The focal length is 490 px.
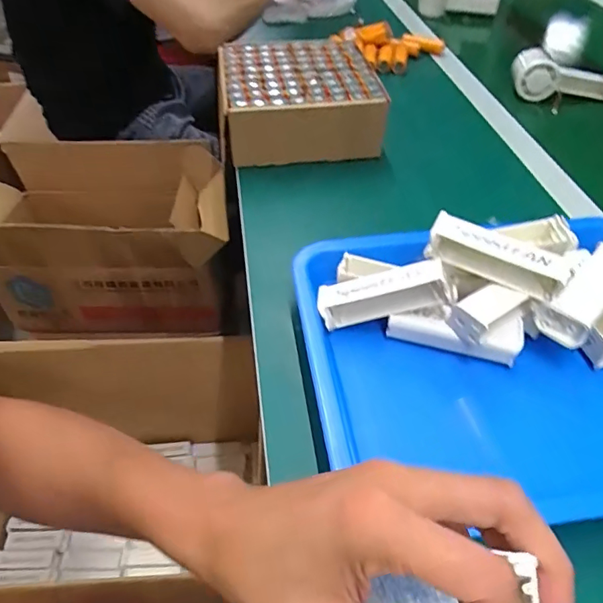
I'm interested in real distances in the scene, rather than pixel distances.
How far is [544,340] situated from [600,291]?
0.057 metres

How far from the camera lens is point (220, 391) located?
2.691ft

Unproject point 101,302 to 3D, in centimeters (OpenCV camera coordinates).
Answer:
(-35.2, 0.2, 86.1)

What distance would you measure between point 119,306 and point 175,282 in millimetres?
124

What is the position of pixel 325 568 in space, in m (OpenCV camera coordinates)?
(0.009, 0.103, 0.188)

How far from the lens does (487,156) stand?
65.1 centimetres

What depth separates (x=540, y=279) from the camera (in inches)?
14.49

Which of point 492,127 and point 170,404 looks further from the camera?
point 170,404

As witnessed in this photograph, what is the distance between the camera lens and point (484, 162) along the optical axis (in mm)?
649

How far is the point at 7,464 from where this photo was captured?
1.007 feet

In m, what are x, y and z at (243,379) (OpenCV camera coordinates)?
(-0.095, 0.127, 0.804)

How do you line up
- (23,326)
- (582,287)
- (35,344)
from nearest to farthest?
1. (582,287)
2. (35,344)
3. (23,326)

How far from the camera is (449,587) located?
0.565 ft

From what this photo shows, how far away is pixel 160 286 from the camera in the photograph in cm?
83.2

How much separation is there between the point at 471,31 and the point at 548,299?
97.2 cm

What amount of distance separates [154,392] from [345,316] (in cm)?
53.7

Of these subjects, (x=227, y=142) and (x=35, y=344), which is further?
(x=35, y=344)

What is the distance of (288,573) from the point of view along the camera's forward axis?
19.2cm

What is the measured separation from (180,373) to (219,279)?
169 mm

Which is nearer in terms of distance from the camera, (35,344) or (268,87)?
(268,87)

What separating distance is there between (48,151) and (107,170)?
0.110m

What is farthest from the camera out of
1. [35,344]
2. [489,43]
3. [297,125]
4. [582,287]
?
[489,43]

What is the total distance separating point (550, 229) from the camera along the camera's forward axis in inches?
16.41
